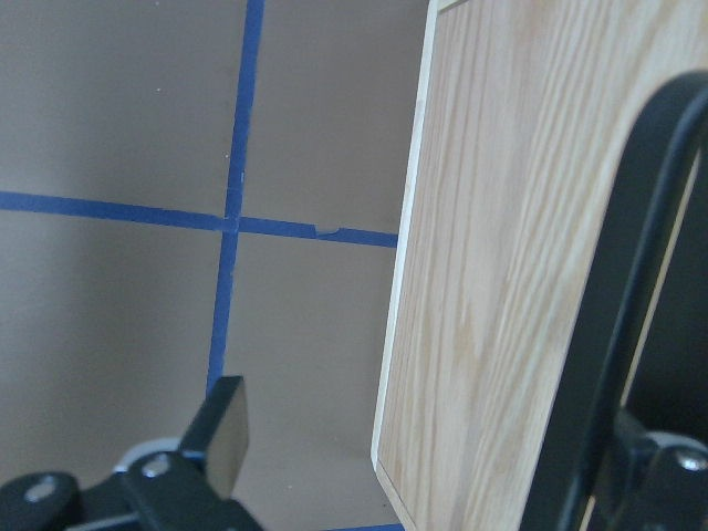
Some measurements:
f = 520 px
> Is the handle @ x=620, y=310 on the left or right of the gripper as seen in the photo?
right
